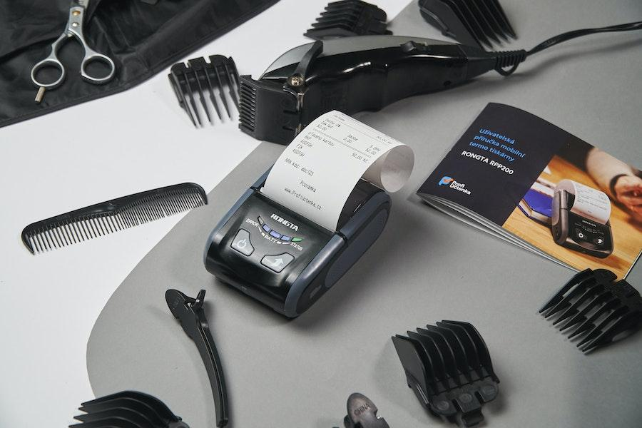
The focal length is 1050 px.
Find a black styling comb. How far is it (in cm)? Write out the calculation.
Pixel: (112, 217)
Edges: (22, 241), (203, 191)
Size in the image = √((203 − 22)² + (241 − 191)²) = 188 px
Physical size ≈ 11.2 cm
Depth = focal length × physical size / size in the image = 1050 × 11.2 / 188 = 62.6 cm
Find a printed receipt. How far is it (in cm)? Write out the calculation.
Pixel: (335, 167)
Edges: (261, 191), (406, 145)
Size in the image = √((406 − 261)² + (191 − 145)²) = 152 px
Physical size ≈ 8.5 cm
Depth = focal length × physical size / size in the image = 1050 × 8.5 / 152 = 58.7 cm
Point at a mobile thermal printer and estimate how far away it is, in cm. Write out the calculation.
Pixel: (309, 214)
Edges: (238, 288), (385, 135)
Size in the image = √((385 − 238)² + (288 − 135)²) = 212 px
Physical size ≈ 11.8 cm
Depth = focal length × physical size / size in the image = 1050 × 11.8 / 212 = 58.4 cm
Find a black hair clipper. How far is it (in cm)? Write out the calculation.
Pixel: (354, 80)
Edges: (241, 103), (521, 52)
Size in the image = √((521 − 241)² + (103 − 52)²) = 285 px
Physical size ≈ 18.2 cm
Depth = focal length × physical size / size in the image = 1050 × 18.2 / 285 = 67.1 cm
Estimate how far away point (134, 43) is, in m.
0.724
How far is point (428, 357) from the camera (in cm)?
55.0
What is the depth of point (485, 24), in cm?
75.3
